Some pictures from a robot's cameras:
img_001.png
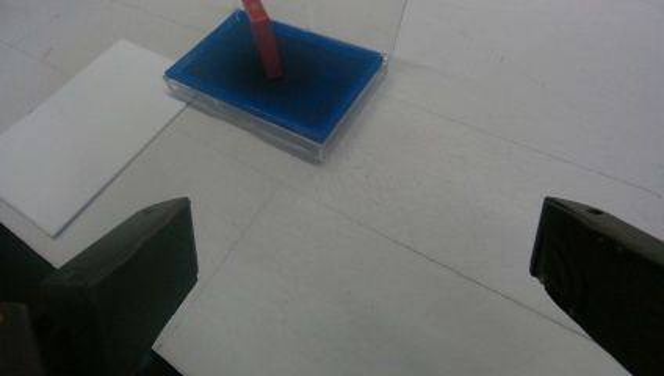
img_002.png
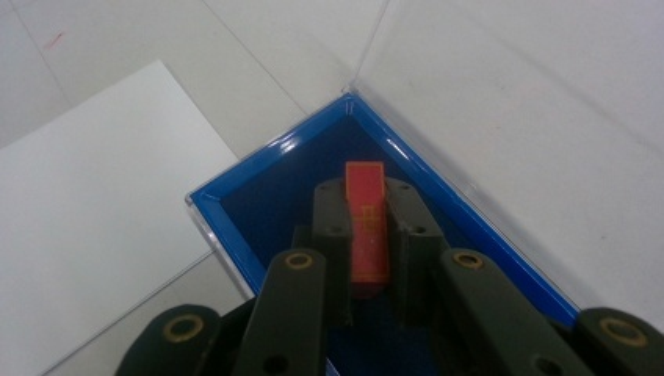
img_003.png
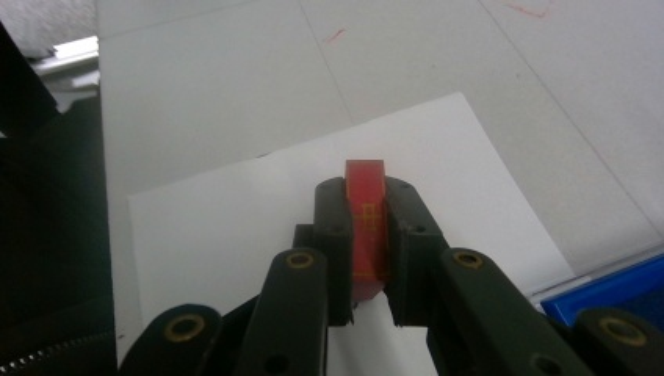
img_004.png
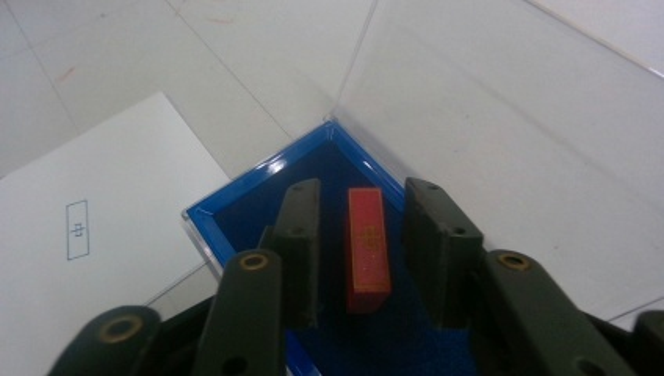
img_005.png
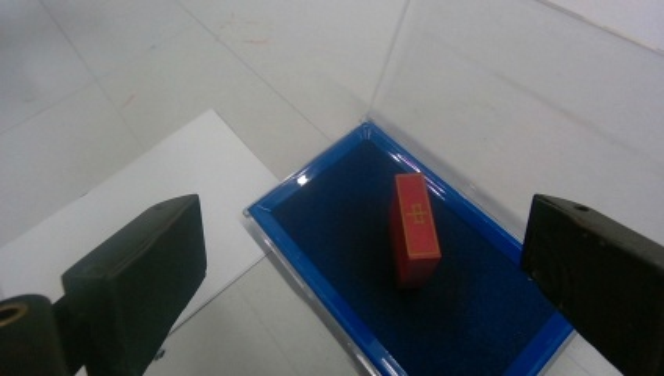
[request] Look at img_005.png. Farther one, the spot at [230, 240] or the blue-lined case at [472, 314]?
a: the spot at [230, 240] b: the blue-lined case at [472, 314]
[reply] a: the spot at [230, 240]
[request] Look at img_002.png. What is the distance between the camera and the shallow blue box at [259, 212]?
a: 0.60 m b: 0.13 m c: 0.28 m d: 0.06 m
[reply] b: 0.13 m
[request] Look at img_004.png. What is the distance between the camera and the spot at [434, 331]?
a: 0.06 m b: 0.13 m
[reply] b: 0.13 m
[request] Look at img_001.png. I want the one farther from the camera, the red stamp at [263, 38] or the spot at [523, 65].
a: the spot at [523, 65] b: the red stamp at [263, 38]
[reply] a: the spot at [523, 65]
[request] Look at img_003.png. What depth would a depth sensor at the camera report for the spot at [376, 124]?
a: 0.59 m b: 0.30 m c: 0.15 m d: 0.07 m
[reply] c: 0.15 m
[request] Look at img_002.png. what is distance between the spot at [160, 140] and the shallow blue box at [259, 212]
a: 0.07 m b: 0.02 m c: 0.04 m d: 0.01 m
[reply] a: 0.07 m
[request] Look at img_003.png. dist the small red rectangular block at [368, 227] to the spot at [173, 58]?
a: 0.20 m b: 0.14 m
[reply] b: 0.14 m
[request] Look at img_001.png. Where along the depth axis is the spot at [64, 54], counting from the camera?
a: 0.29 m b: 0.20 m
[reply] a: 0.29 m
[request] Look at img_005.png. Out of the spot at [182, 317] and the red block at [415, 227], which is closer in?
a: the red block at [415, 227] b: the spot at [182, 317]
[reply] a: the red block at [415, 227]
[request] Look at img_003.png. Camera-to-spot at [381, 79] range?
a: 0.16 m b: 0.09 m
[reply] a: 0.16 m
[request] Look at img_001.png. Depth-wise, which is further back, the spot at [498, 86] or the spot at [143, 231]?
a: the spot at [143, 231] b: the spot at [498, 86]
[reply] b: the spot at [498, 86]
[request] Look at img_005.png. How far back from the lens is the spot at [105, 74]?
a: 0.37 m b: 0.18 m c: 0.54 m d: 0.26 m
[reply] d: 0.26 m
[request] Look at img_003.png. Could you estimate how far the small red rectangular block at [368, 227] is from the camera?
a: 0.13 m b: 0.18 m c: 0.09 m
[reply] c: 0.09 m
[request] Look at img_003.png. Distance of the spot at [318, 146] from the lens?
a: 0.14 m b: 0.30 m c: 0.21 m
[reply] a: 0.14 m
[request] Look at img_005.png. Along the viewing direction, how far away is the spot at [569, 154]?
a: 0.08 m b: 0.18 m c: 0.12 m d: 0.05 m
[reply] b: 0.18 m
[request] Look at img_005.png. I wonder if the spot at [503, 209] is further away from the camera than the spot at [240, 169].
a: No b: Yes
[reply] a: No
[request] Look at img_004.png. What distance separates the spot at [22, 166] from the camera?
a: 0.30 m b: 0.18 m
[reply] b: 0.18 m
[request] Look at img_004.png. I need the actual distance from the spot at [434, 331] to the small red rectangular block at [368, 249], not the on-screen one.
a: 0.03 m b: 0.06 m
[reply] b: 0.06 m
